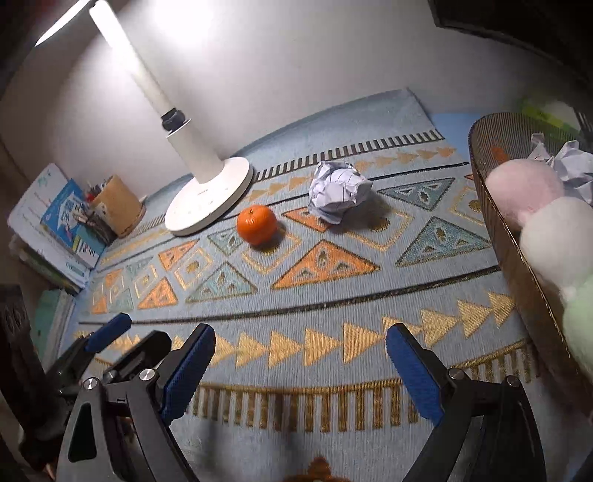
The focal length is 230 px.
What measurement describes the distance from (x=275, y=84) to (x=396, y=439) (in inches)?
16.27

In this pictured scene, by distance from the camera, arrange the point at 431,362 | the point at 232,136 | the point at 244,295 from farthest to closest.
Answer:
1. the point at 232,136
2. the point at 244,295
3. the point at 431,362

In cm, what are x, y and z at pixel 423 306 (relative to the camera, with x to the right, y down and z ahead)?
(8.2, 2.8, 13.4)

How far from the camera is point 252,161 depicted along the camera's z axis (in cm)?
33.4

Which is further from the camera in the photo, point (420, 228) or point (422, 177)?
point (422, 177)

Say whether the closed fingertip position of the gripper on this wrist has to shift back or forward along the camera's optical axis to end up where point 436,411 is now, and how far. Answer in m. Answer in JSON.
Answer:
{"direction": "back", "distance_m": 0.075}

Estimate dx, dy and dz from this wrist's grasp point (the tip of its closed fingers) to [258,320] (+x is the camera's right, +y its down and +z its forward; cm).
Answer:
(-3.3, 0.8, 4.3)

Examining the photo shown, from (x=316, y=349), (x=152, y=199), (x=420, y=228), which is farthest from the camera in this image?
(x=152, y=199)

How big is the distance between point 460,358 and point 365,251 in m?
0.107

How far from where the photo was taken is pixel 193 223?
0.263 metres

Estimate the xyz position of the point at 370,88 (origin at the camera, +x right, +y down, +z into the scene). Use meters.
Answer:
(0.107, -0.262, 0.257)

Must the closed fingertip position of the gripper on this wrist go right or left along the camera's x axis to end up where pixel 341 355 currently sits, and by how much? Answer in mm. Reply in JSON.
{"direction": "right", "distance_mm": 26}

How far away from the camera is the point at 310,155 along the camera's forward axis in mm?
286

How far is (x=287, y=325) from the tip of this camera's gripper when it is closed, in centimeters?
3.5

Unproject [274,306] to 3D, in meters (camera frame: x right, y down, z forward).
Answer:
(-0.019, 0.034, 0.175)

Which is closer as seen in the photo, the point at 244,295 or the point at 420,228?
the point at 420,228

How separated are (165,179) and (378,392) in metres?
0.500

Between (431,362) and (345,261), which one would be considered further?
(345,261)

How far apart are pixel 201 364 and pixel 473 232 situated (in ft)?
0.678

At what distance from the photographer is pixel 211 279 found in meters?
0.217

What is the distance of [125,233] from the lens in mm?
394

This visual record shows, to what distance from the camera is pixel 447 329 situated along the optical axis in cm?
11.9

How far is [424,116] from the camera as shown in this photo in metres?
0.247

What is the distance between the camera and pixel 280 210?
0.240 m

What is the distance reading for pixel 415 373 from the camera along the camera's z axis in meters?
0.075

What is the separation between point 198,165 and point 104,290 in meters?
0.295

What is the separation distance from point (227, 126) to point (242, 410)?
38.5 cm
